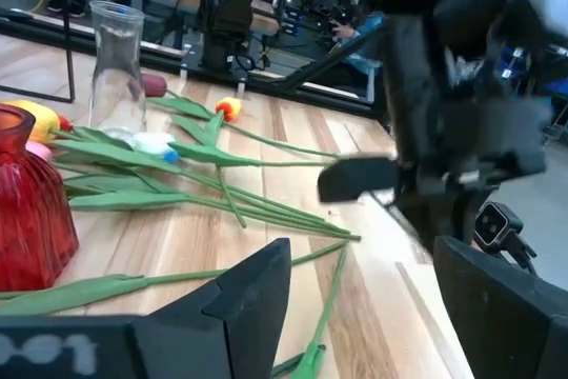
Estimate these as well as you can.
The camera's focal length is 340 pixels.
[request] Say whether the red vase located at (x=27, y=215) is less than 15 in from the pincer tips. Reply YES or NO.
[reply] YES.
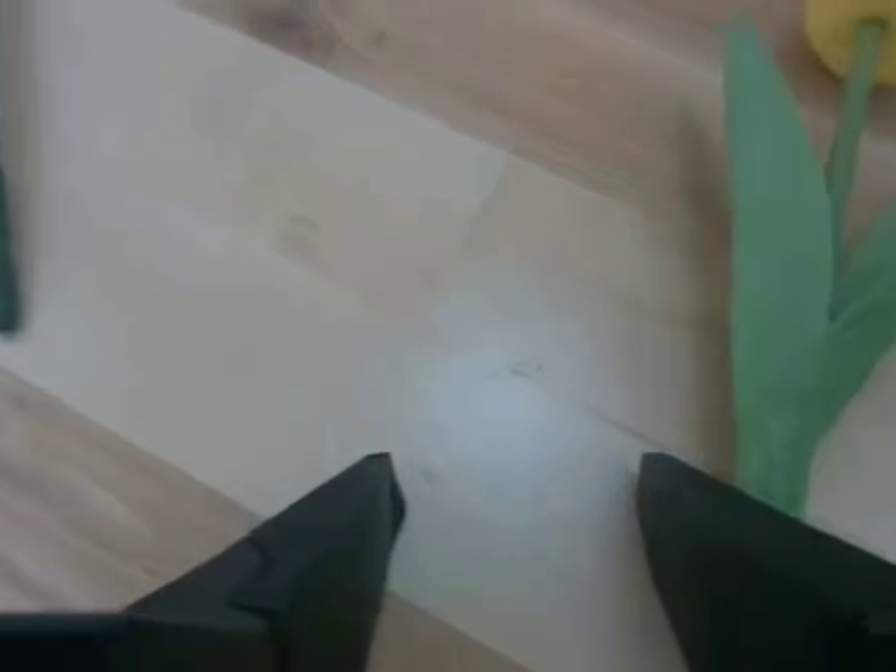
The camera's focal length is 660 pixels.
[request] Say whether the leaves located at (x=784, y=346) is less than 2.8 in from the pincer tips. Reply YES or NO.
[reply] YES.
